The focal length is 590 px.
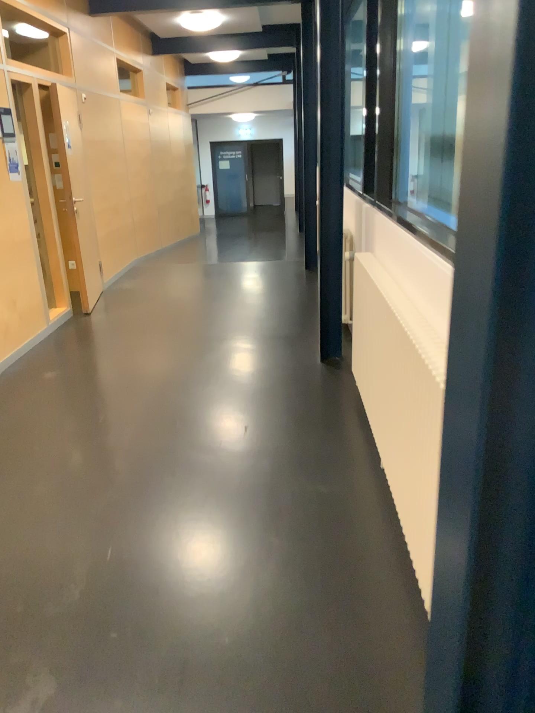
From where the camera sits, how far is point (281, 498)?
2.57 m

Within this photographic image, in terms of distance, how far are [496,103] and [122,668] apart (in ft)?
5.89

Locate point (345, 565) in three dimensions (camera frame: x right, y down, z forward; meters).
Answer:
(0.29, 0.79, 2.14)

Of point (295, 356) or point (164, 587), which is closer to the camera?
point (164, 587)

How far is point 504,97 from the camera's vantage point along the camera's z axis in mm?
614

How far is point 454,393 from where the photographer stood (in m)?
0.73

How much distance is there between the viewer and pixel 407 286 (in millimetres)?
2439

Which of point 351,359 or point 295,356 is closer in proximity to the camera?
point 351,359

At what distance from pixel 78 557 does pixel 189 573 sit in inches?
17.7

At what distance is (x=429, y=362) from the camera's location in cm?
188

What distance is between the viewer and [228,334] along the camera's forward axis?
4.79 meters

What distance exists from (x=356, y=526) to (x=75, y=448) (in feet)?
5.08

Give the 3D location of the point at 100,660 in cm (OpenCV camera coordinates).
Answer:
(-50, 95, 179)

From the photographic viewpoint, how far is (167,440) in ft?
10.3

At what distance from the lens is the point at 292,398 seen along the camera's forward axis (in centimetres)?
361

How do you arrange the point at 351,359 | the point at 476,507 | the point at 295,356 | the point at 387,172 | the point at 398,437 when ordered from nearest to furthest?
the point at 476,507 < the point at 398,437 < the point at 351,359 < the point at 387,172 < the point at 295,356

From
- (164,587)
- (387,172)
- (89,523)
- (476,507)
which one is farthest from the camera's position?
(387,172)

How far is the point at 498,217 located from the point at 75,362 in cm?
403

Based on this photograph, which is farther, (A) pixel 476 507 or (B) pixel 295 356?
(B) pixel 295 356

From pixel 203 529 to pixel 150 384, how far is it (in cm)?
165

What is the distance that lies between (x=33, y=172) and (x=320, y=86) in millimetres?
2463

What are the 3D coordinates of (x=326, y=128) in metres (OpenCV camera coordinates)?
(0.37, -1.36, 3.64)

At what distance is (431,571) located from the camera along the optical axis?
2.97 ft
